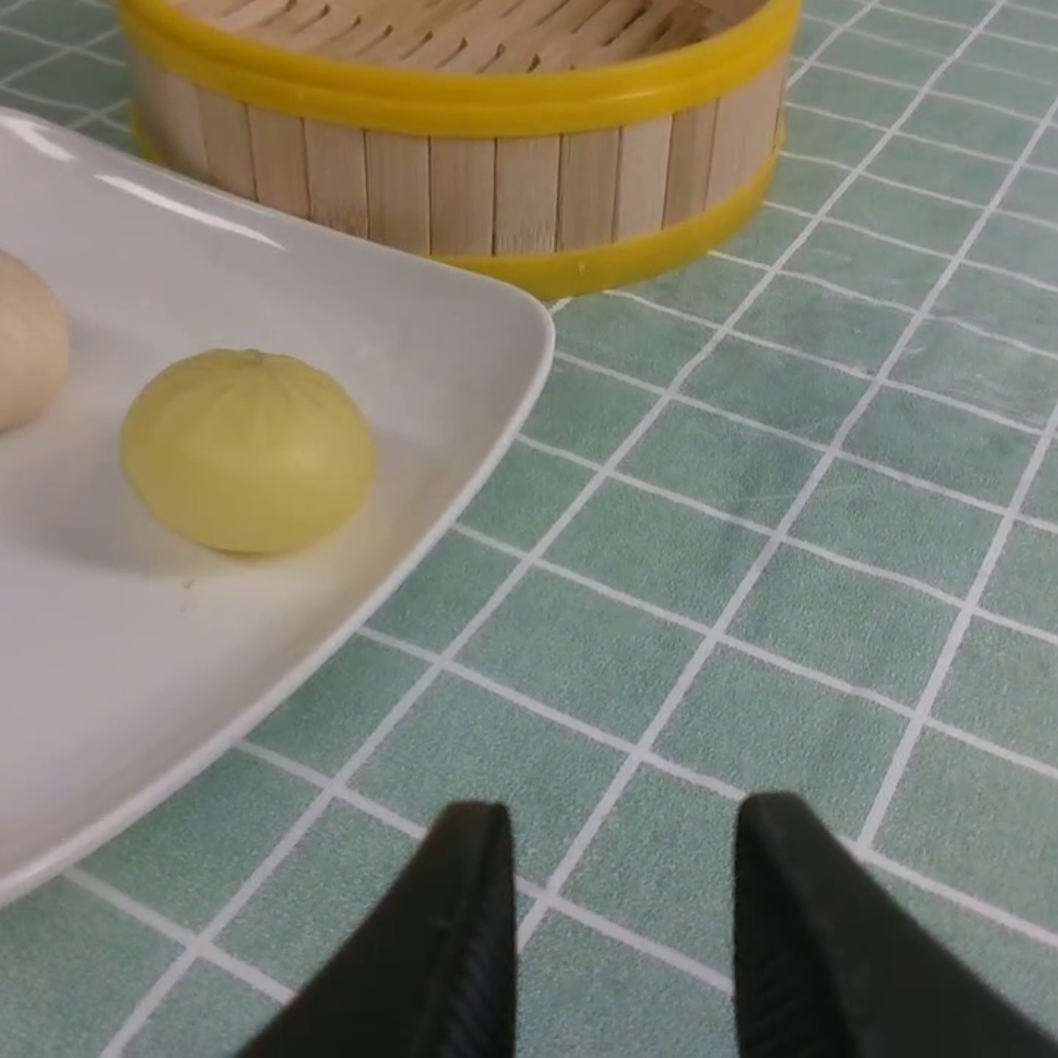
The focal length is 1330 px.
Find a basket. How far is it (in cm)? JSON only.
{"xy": [531, 137], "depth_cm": 37.1}
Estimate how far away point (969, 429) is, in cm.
36.9
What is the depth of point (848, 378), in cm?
38.4
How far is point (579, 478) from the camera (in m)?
0.344
